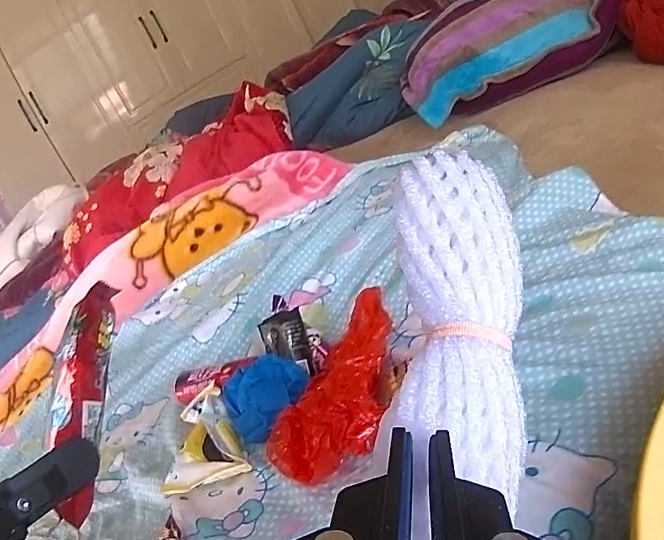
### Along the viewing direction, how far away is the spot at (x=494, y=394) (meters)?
0.128

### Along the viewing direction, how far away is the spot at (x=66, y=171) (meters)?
2.472

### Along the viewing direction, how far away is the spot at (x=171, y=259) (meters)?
0.703

